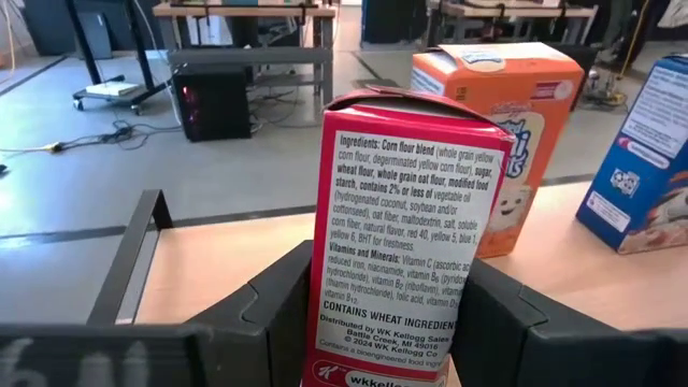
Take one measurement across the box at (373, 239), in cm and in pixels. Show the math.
True span: about 3.6 cm
Edge pixels: (315, 235), (476, 248)
Span in the image = sqrt((476 - 315)^2 + (248 - 235)^2) = 162 px
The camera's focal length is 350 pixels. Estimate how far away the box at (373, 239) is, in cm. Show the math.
Depth = focal length * true span / span in the image = 350 * 3.6 / 162 = 7.8 cm
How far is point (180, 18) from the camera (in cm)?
251.4
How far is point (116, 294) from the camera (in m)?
0.16
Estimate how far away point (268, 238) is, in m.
0.24
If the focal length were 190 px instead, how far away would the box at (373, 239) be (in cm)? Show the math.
Depth = focal length * true span / span in the image = 190 * 3.6 / 162 = 4.2 cm
